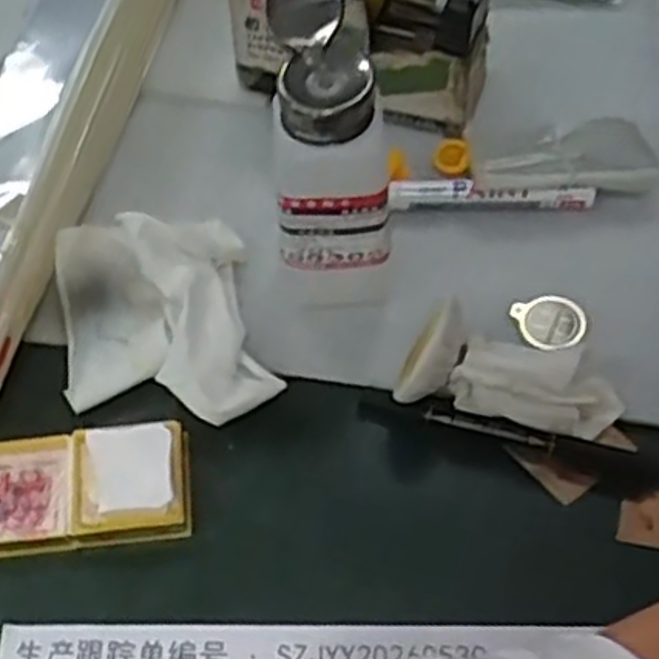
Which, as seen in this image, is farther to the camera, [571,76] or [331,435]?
[571,76]

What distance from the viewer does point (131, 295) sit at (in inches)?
18.66

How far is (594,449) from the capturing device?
435mm

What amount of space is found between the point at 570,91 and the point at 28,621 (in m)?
0.438

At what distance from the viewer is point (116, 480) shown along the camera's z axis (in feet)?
1.376

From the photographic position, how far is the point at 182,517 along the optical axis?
41.6 centimetres

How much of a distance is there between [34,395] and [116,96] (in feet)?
0.574

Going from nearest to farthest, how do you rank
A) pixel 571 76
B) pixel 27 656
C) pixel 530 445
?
pixel 27 656, pixel 530 445, pixel 571 76

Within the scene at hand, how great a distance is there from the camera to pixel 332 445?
44.7 cm

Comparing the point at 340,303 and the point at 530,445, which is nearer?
the point at 530,445

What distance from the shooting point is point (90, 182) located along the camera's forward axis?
51.3 centimetres

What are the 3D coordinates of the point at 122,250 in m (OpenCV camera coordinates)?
(-0.103, -0.039, 0.474)

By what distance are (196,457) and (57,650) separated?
4.29 inches

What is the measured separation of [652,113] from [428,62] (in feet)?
0.581

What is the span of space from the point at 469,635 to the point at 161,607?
0.134 metres

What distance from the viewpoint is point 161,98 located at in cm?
56.7

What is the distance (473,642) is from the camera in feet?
1.287

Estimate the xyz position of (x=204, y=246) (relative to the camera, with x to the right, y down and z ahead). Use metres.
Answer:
(-0.064, -0.042, 0.490)

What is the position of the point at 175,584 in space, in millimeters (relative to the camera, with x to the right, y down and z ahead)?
(-69, 114, 411)

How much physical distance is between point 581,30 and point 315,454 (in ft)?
1.026

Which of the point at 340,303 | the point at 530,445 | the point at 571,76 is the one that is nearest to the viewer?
the point at 530,445

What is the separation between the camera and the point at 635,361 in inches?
18.24

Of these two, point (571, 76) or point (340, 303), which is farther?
point (571, 76)
